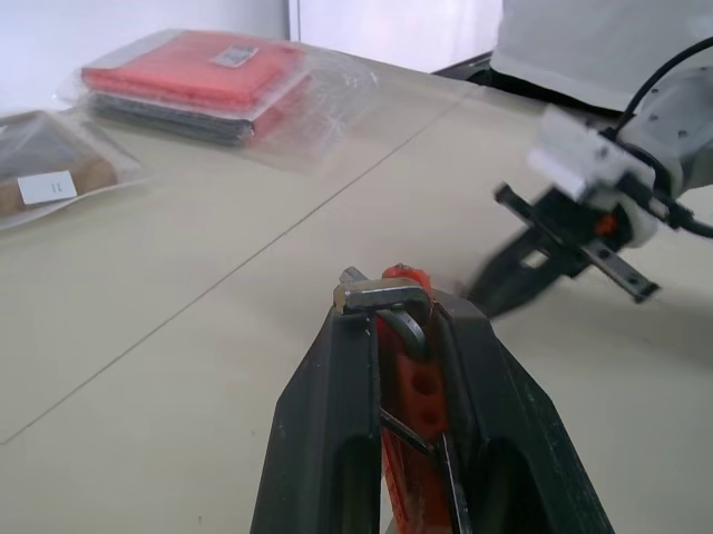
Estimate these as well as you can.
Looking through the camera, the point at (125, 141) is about 493 mm away.
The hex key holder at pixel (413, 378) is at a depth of 77 mm.
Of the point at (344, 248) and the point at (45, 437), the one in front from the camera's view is the point at (45, 437).
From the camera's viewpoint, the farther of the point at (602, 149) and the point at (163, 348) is the point at (163, 348).
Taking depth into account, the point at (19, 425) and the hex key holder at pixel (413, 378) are 250 mm apart.
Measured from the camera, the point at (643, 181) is 215 mm away.
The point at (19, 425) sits 232 mm from the camera.
